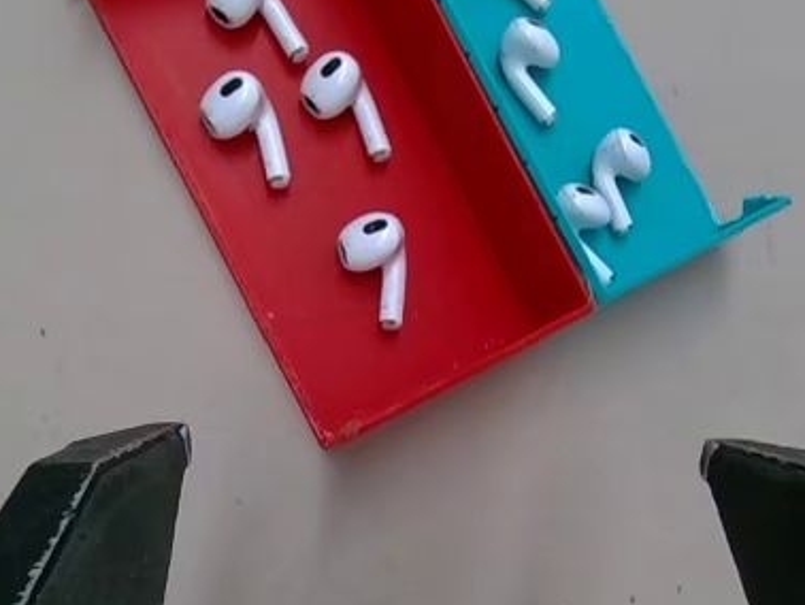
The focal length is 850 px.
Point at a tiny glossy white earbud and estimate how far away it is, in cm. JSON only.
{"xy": [235, 107], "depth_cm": 20.8}
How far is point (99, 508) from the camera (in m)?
0.072
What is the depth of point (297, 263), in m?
0.217
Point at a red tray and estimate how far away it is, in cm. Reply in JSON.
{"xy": [495, 280], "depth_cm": 22.8}
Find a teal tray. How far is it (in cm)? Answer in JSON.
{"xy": [599, 92], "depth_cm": 24.6}
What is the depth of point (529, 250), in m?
0.216
